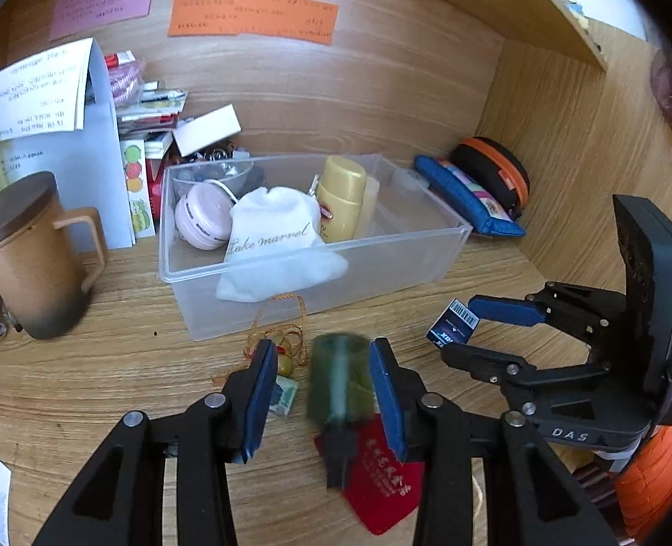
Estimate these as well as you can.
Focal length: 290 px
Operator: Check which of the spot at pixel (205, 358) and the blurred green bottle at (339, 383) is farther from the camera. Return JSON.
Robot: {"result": "spot at pixel (205, 358)"}
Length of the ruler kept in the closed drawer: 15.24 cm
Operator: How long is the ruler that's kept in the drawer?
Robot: The ruler in the drawer is 15.24 cm long.
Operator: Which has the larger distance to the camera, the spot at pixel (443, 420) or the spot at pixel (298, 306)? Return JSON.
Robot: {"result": "spot at pixel (298, 306)"}
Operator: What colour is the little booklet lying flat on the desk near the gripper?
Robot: Red
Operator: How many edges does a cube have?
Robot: 12 edges
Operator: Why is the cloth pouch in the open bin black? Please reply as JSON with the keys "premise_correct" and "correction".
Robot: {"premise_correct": false, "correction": "The cloth pouch in the bin is white, not black."}
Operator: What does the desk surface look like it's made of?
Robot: Wood, or a wood-grain finish
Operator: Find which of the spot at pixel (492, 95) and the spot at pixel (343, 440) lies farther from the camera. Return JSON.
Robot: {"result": "spot at pixel (492, 95)"}
